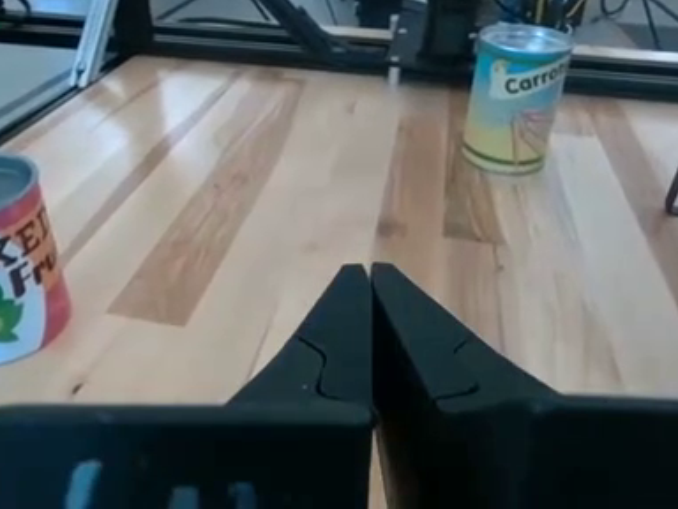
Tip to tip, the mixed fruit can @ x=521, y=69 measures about 11.2 cm.
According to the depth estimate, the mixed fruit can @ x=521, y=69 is 40.2 cm from the camera.
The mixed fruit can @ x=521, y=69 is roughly 6.2 cm across.
